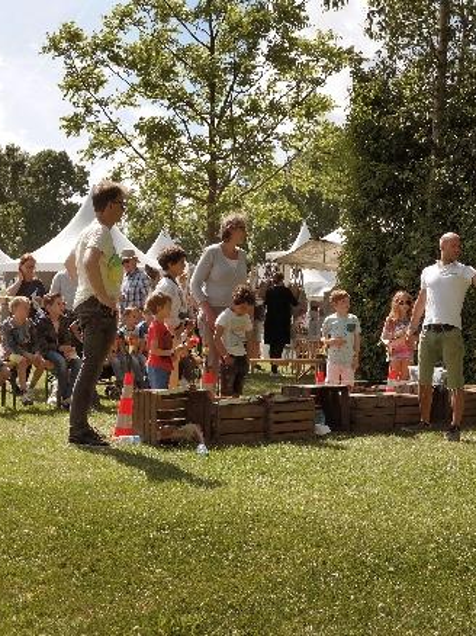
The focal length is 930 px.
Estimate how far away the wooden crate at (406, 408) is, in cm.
1039.1
